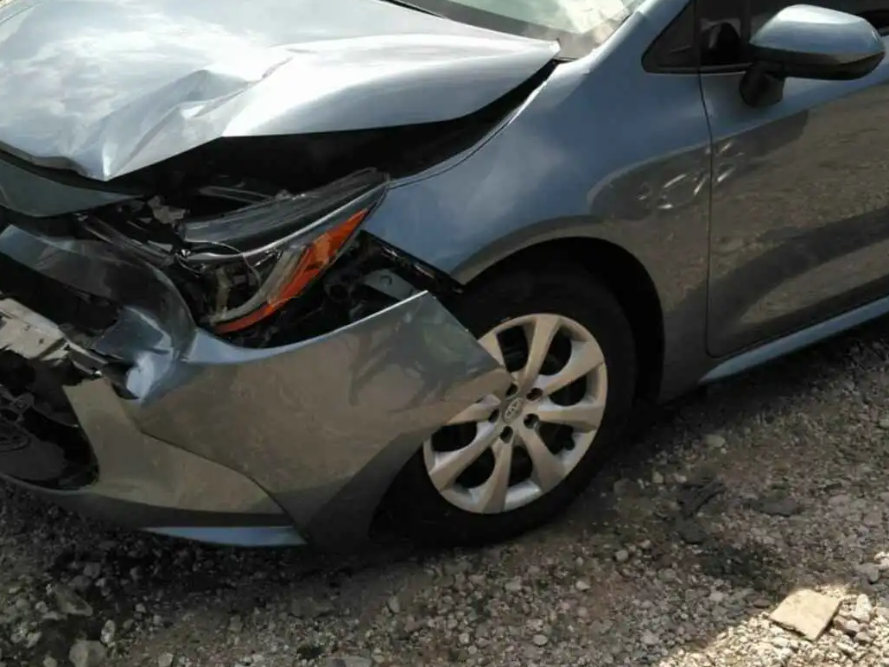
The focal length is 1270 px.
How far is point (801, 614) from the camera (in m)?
2.93
